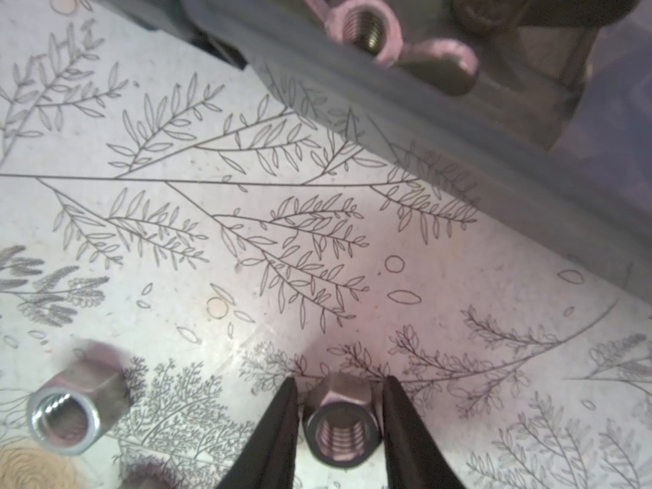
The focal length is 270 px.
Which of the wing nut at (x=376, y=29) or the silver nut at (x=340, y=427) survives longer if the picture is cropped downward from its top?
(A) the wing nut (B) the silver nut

(B)

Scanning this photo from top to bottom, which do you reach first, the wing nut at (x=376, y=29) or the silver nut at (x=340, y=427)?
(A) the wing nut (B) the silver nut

(A)

